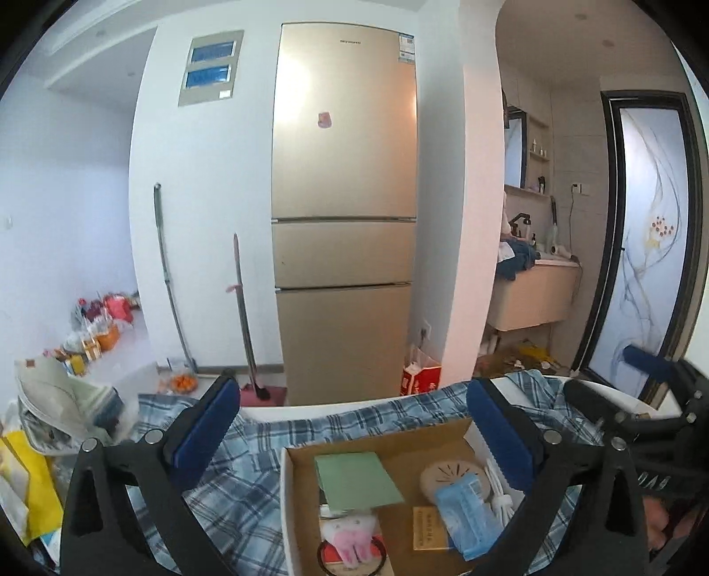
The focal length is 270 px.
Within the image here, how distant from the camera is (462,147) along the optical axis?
1.005 m

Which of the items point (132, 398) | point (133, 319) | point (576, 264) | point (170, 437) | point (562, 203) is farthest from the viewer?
point (133, 319)

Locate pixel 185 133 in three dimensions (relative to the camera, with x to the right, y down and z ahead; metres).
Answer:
(-0.908, -0.894, 1.056)

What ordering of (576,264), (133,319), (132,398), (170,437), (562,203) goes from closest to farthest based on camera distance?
(170,437), (132,398), (576,264), (562,203), (133,319)

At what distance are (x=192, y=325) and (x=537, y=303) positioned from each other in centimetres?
206.7

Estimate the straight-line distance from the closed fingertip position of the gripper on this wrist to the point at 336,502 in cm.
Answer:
16.4

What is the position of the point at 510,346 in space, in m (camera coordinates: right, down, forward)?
(1.285, 0.394, 1.962)

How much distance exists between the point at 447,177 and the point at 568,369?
1.707 meters

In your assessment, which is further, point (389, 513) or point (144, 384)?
point (144, 384)

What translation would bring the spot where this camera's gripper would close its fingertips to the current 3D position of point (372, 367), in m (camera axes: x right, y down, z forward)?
(0.076, 0.260, 1.018)

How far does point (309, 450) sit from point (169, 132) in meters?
1.636

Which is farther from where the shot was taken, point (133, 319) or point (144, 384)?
point (133, 319)

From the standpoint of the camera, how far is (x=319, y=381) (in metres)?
1.126

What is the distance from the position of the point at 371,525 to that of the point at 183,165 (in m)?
1.609

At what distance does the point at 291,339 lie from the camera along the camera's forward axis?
3.389 ft

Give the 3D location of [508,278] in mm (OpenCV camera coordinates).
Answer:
(794, -103, 1238)

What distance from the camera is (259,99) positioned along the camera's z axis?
108.9 centimetres

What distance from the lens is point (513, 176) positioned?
1.571 metres

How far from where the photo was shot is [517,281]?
1240 mm

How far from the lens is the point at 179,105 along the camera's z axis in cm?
97.7

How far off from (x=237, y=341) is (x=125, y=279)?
7.170 feet

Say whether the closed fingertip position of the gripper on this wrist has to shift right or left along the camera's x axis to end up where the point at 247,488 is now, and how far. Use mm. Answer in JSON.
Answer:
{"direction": "left", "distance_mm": 119}

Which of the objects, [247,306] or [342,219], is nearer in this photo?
[342,219]

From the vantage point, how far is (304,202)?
0.871m

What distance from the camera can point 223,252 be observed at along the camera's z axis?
1.339 metres

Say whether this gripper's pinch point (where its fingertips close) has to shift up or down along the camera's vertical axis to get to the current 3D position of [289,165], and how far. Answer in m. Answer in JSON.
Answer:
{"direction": "up", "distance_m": 0.480}

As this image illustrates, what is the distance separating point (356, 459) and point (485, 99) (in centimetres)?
141.1
